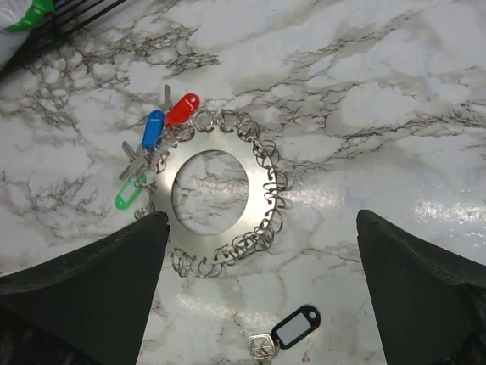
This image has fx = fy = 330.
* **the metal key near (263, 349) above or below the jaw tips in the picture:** below
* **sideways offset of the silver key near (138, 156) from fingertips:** left by 14.4 centimetres
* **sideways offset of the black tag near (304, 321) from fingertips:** right by 3.2 centimetres
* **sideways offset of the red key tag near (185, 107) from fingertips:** left by 8.8 centimetres
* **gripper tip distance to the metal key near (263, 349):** 19.5 centimetres
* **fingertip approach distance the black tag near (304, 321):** 0.6 centimetres
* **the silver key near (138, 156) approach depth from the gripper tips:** 17.6 centimetres
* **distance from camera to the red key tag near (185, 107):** 36.2 centimetres
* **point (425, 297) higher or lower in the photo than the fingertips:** lower
